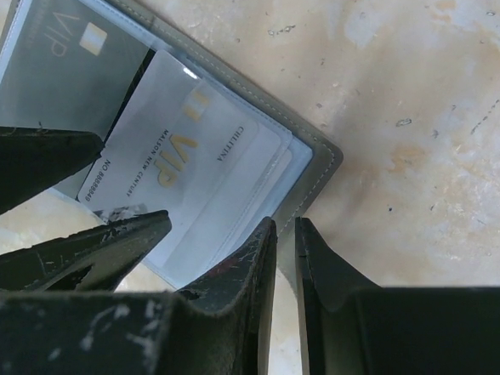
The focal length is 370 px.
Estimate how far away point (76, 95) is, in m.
0.16
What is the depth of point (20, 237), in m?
0.21
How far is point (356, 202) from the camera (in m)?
0.16
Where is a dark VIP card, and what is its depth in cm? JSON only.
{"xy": [76, 60], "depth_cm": 15.4}
